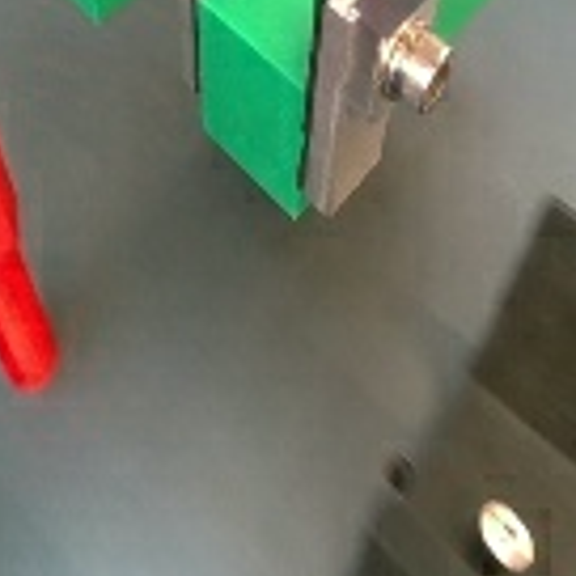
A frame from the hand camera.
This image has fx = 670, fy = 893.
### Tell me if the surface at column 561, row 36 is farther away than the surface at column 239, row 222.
yes

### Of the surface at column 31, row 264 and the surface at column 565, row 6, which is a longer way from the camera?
the surface at column 565, row 6

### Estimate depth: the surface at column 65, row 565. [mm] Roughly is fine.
approx. 161 millimetres

